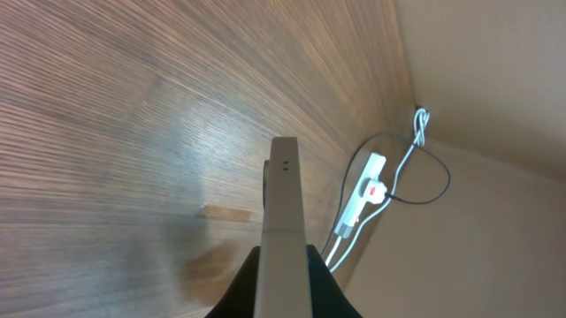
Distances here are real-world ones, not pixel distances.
The straight-line distance between pixel column 213, row 185 and pixel column 221, row 235 is 7 cm.
The distance of pixel column 57, row 263 from pixel column 310, row 97 is about 29 cm.
Comparing pixel column 418, row 63 and pixel column 221, row 235, the smaller distance from the camera belongs to pixel column 221, row 235.
Pixel column 418, row 63 and pixel column 336, row 51 are 31 cm apart.
Looking through the camera, pixel column 336, row 51 is about 37 cm away.
The distance from the camera to pixel column 57, row 263 is 20 cm.
